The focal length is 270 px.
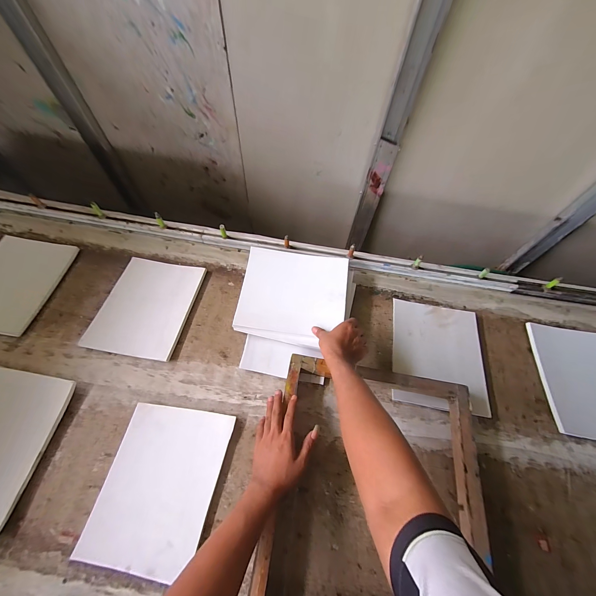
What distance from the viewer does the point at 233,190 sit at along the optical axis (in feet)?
3.653

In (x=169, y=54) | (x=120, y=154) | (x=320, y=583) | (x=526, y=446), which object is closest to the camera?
(x=320, y=583)

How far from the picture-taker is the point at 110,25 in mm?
696

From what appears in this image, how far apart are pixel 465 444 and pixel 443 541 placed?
13.61 inches

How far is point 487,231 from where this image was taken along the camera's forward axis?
110.1 cm

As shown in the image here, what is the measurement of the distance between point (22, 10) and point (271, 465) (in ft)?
4.000

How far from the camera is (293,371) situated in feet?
1.999

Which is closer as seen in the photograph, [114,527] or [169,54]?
[114,527]

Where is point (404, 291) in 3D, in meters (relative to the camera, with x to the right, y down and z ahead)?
(0.300, -0.018, 0.770)

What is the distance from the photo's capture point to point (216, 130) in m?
0.907

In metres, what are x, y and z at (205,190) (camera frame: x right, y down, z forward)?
(-0.383, -0.447, 1.133)

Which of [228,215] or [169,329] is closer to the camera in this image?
[169,329]

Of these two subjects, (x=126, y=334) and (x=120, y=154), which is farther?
(x=120, y=154)

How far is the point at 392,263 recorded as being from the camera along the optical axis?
773 mm

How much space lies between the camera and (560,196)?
0.890 metres

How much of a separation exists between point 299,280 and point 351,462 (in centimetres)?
45.0

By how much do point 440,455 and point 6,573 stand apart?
0.798 meters

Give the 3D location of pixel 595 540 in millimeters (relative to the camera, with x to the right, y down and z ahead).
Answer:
(552, 450, 507)

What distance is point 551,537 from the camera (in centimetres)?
50.5

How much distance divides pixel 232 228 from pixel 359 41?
0.814 m

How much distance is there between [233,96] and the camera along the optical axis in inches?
31.95

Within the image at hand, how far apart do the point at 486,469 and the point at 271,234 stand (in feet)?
3.583

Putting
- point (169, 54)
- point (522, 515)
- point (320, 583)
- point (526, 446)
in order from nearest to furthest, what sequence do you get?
point (320, 583) < point (522, 515) < point (526, 446) < point (169, 54)
